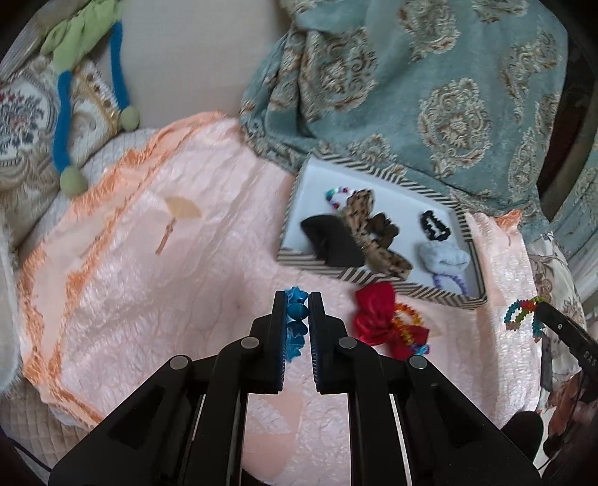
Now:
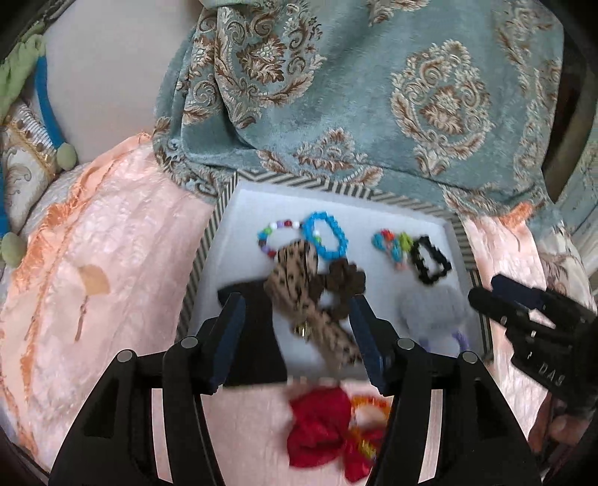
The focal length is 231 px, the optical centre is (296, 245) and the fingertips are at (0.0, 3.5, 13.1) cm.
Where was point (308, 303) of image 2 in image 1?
[364, 232]
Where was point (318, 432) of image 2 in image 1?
[374, 318]
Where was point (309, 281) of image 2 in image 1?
[366, 219]
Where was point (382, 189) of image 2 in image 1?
[408, 178]
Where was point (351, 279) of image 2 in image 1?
[387, 229]
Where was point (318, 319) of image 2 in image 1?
[371, 244]
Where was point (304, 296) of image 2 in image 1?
[362, 228]
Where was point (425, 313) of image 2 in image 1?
[437, 253]
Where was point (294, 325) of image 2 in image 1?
[356, 242]
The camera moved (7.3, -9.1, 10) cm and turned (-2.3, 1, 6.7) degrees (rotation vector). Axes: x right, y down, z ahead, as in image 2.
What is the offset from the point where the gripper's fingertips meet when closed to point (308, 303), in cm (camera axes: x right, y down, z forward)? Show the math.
Match in image 1: (364, 232)
Lens distortion: small
Without the rotation = (364, 232) rotated by (2.3, -1, -6.7) degrees = (357, 215)
Disparity in y = 215 - 303 = -88 px
Pixels from centre = 215 - 245 = -30 px
Depth = (focal length × move down - pixels from centre × move ahead) / disparity = (231 × (-9.1) - (-30) × 10) / (-88) = (-2102.1 - (-300)) / (-88) = -1802.1 / (-88) = 20.5 cm
Right of the camera = (x - centre x) × depth / focal length = (308 - 296) × 20.5 / 231 = 1.1 cm
Down from the camera = (y - centre y) × depth / focal length = (303 - 245) × 20.5 / 231 = 5.1 cm
Offset = (right, down, depth) - fingertips = (1.1, 5.1, 20.5) - (0.0, 3.5, 13.1) = (1.1, 1.6, 7.4) cm
Between the fingers? no
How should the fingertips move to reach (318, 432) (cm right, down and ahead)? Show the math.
Match in image 1: (374, 318)
Lens distortion: too large to triangulate
Depth ≈ 13.5 cm
Right of the camera ≈ 1.7 cm
Down from the camera ≈ 14.5 cm
Offset = (right, down, depth) - fingertips = (1.7, 14.5, 13.5) - (0.0, 3.5, 13.1) = (1.7, 11.0, 0.4) cm
Between the fingers? no
